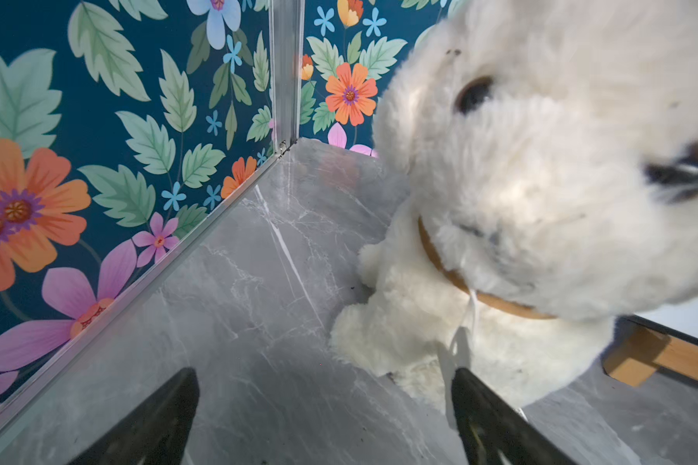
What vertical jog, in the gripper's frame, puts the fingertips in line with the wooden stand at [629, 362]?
down: 8.9 centimeters
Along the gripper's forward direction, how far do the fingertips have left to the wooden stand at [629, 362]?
7.7 centimeters
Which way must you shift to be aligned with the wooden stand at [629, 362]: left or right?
right
